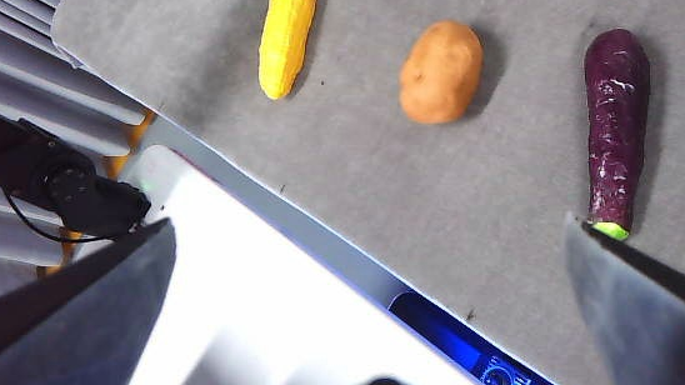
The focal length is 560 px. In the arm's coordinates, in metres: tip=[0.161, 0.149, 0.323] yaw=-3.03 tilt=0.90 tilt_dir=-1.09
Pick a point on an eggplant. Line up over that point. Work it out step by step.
Eggplant: pixel (618, 125)
Spot straight below the gripper: (563, 342)
Error right in the picture ≈ 0.061 m
Error up in the picture ≈ 0.133 m
Picture right, in the arm's axes = (cos(yaw), sin(yaw)) = (cos(-3.03), sin(-3.03)) = (-0.994, -0.111)
Picture up, in the arm's axes = (-sin(yaw), cos(yaw)) = (0.111, -0.994)
Move = error right × picture right + error up × picture up = 0.061 × (-0.994, -0.111) + 0.133 × (0.111, -0.994) = (-0.046, -0.139) m
New position = tip + move = (0.161, 0.149) + (-0.046, -0.139) = (0.115, 0.010) m
Distance to move = √((-0.046)² + (-0.139)²) = 0.146 m
Lined up to begin with (within 0.02 m)? 0.146 ≥ 0.02, so no
